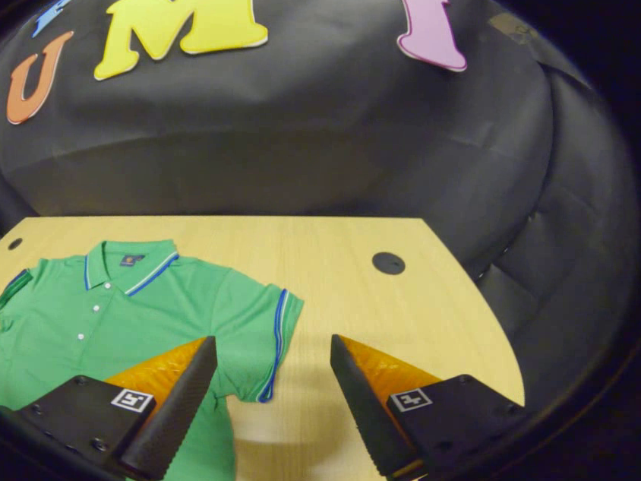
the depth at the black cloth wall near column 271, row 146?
374 millimetres
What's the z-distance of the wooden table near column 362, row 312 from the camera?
283 millimetres
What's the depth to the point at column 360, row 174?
430 millimetres
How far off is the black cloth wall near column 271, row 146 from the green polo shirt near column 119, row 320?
375 millimetres
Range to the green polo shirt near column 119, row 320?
204 millimetres
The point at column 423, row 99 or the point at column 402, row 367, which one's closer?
The point at column 402, row 367
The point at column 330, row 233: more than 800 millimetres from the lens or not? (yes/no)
No
